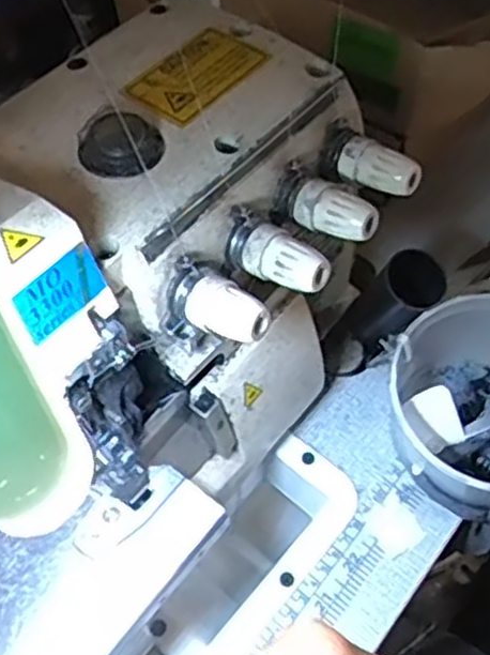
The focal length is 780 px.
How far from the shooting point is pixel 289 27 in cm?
45.8

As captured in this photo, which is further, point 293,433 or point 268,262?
point 293,433

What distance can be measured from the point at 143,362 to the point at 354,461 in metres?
0.159

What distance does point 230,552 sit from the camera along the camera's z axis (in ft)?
1.658

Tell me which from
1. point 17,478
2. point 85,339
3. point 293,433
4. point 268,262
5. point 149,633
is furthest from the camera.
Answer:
point 293,433

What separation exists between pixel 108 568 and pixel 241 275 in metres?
0.134

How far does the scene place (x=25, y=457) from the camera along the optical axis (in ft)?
0.521

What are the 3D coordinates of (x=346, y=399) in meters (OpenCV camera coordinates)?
(0.062, 0.044, 0.479)

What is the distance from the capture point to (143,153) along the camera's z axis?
32.6 centimetres

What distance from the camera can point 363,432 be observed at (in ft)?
1.536

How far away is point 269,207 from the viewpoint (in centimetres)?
34.7

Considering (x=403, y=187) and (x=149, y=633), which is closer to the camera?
(x=403, y=187)

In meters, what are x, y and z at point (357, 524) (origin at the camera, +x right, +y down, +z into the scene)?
(0.063, 0.110, 0.441)

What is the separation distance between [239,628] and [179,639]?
1.21 inches

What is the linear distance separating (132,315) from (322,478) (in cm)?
18.1

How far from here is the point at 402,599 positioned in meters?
0.421

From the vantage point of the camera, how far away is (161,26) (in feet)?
1.249

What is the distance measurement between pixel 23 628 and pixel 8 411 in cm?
18.9

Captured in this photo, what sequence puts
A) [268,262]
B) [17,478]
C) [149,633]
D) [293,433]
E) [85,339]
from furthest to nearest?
[293,433]
[149,633]
[268,262]
[85,339]
[17,478]

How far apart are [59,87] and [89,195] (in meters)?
0.074

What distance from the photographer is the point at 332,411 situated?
0.474 meters

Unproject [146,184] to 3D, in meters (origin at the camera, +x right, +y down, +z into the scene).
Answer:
(-0.040, -0.058, 0.316)

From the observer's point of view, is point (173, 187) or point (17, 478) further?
point (173, 187)
